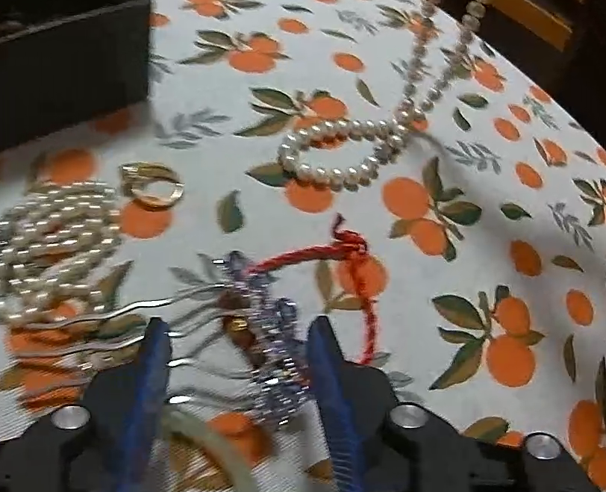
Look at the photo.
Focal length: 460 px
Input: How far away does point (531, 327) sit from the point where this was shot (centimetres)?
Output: Maybe 19.0 centimetres.
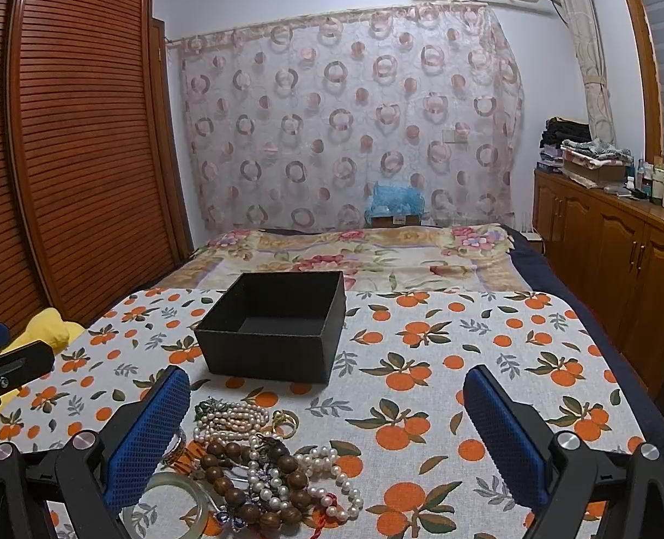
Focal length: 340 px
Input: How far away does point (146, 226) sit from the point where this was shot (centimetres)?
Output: Maybe 122.8 centimetres.
